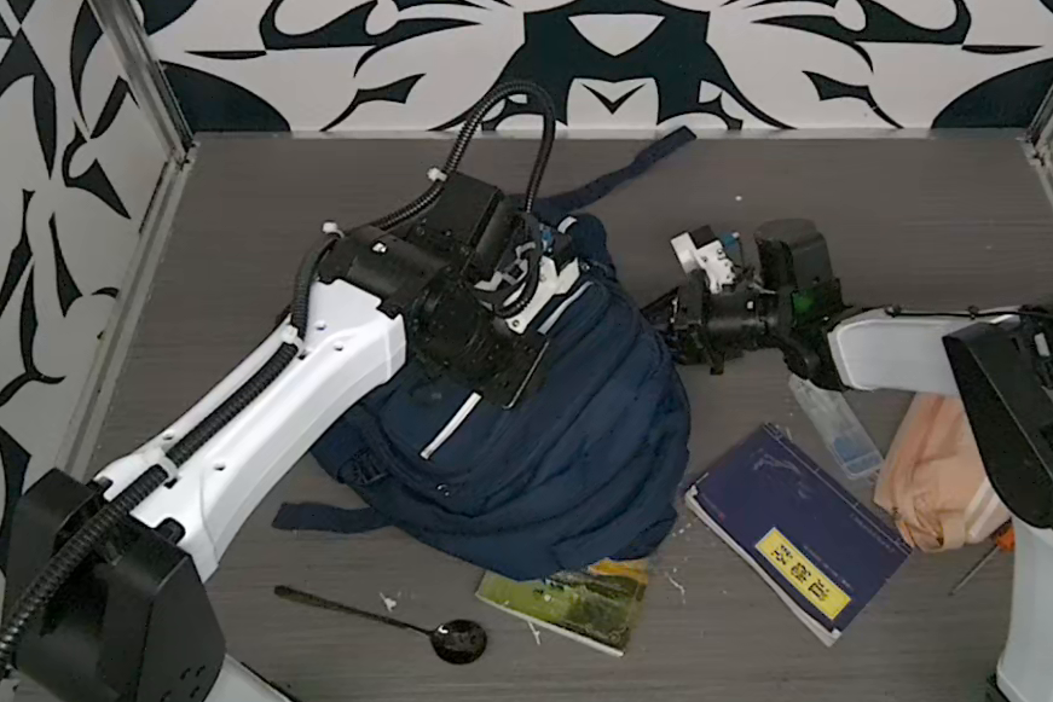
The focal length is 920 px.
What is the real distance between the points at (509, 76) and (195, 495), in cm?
82.6
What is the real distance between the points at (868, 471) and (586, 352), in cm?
33.1
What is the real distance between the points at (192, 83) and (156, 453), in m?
0.879
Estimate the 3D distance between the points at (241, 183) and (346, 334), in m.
0.768
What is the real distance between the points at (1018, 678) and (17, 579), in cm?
64.6
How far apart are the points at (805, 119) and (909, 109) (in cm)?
14.1
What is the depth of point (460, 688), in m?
0.805
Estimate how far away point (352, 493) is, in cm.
87.5
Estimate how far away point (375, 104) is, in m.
1.251
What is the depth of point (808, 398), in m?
0.983
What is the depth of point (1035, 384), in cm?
60.6
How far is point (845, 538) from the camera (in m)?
0.884
